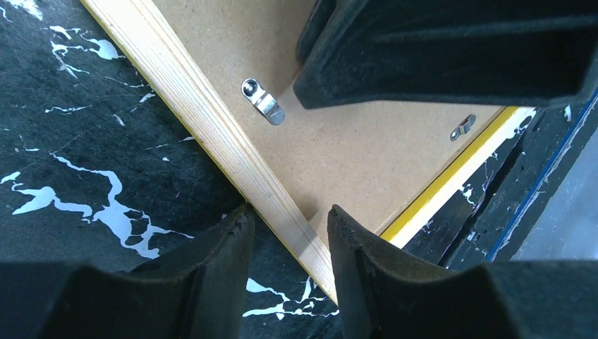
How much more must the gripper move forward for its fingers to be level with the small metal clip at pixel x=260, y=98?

21 mm

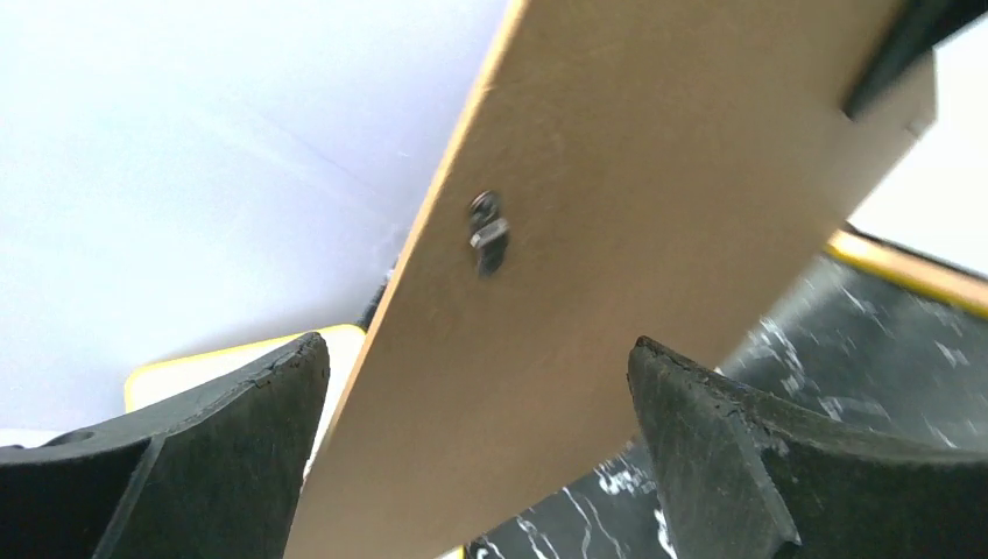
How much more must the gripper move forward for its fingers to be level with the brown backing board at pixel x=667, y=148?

39 mm

